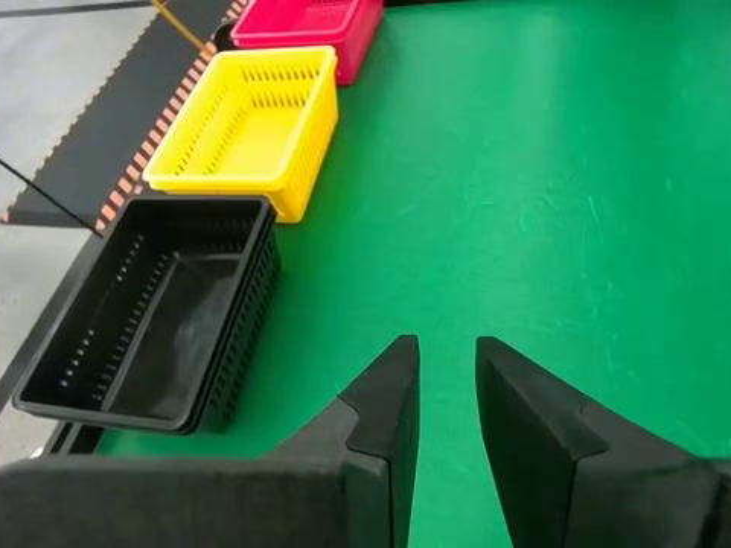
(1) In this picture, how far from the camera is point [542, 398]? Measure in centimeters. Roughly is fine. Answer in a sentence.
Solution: The range from the camera to point [542, 398] is 7 centimeters.
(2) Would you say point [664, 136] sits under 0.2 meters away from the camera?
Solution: No.
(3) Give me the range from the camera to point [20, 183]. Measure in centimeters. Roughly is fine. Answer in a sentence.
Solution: Point [20, 183] lies at roughly 204 centimeters from the camera.
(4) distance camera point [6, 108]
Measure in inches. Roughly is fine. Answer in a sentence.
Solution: The depth of point [6, 108] is 91 inches.
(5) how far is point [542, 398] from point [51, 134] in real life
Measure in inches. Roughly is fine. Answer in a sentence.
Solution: The actual distance between point [51, 134] and point [542, 398] is close to 98 inches.
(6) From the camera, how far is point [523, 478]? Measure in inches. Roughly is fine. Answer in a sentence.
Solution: From the lens, point [523, 478] is about 3 inches away.
